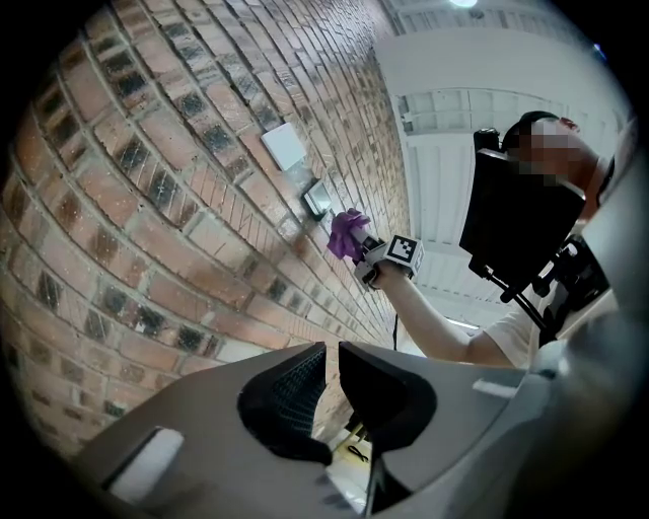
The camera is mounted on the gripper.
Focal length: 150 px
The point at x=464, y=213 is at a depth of 135.8 cm.
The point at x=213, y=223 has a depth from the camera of 22.4 cm.
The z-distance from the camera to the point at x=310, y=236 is 41.2 cm.
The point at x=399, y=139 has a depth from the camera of 88.3 cm.
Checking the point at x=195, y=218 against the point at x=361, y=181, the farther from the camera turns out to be the point at x=361, y=181.
